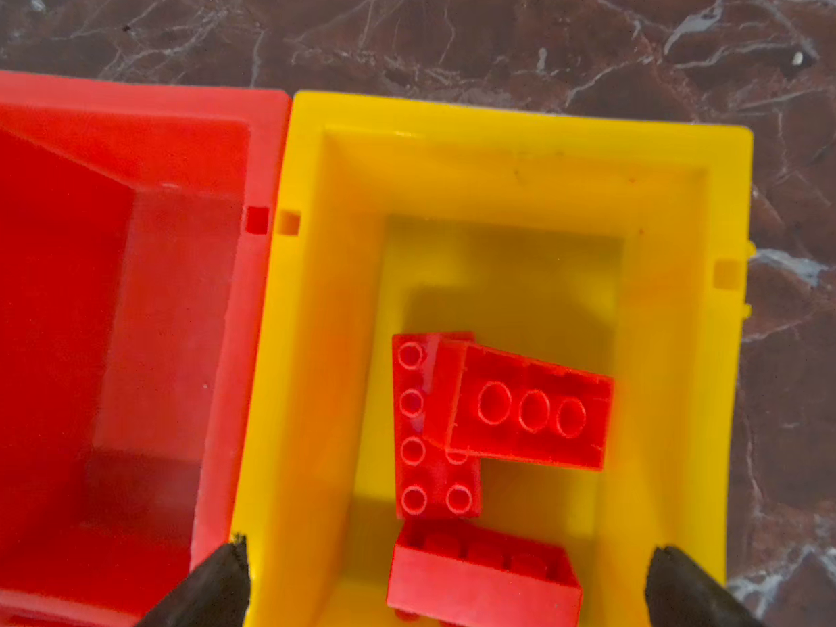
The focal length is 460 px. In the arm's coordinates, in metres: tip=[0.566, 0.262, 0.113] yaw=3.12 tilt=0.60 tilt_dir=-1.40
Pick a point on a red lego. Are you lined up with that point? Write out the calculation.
Red lego: pixel (474, 577)
Spot straight below the gripper: (461, 480)
Offset right in the image ≈ 0.005 m
Offset up in the image ≈ -0.027 m
Image right, in the arm's axes = (cos(yaw), sin(yaw)) = (cos(3.12), sin(3.12)) = (-1.000, 0.022)
Image up, in the arm's axes = (-sin(yaw), cos(yaw)) = (-0.022, -1.000)
Move = offset right * image right + offset up * image up = 0.005 * (-1.000, 0.022) + (-0.027) * (-0.022, -1.000) = (-0.004, 0.027) m
Target = tip + move = (0.566, 0.262) + (-0.004, 0.027) = (0.562, 0.289) m
Distance to move = sqrt((-0.004)^2 + 0.027^2) = 0.027 m
Lined up (within 0.02 m)? 0.027 >= 0.02, so no
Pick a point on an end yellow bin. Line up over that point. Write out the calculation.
End yellow bin: pixel (550, 233)
Spot straight below the gripper: (461, 480)
Offset right in the image ≈ 0.037 m
Offset up in the image ≈ 0.089 m
Image right, in the arm's axes = (cos(yaw), sin(yaw)) = (cos(3.12), sin(3.12)) = (-1.000, 0.022)
Image up, in the arm's axes = (-sin(yaw), cos(yaw)) = (-0.022, -1.000)
Move = offset right * image right + offset up * image up = 0.037 * (-1.000, 0.022) + 0.089 * (-0.022, -1.000) = (-0.039, -0.088) m
Target = tip + move = (0.566, 0.262) + (-0.039, -0.088) = (0.527, 0.174) m
Distance to move = sqrt((-0.039)^2 + (-0.088)^2) = 0.096 m
Already lined up (within 0.02 m)? 0.096 >= 0.02, so no
